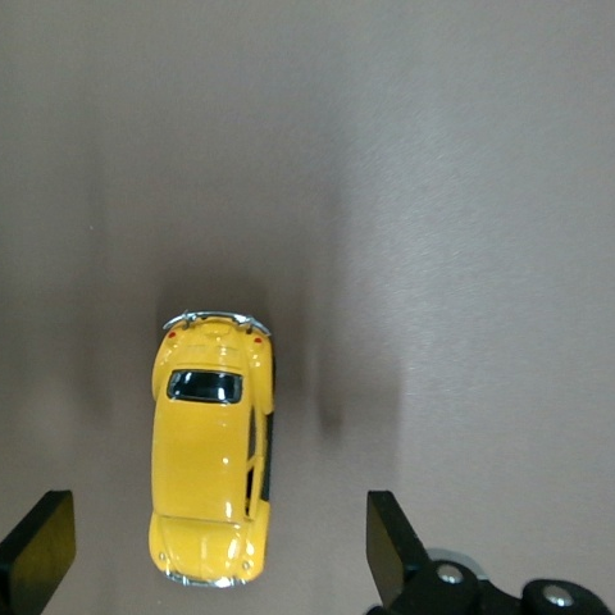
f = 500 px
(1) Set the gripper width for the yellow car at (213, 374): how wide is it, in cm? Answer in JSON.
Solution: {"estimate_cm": 4.4}
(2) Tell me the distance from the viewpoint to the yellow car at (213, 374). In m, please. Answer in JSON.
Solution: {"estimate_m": 0.175}
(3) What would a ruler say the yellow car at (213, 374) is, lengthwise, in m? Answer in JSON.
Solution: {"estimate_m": 0.109}
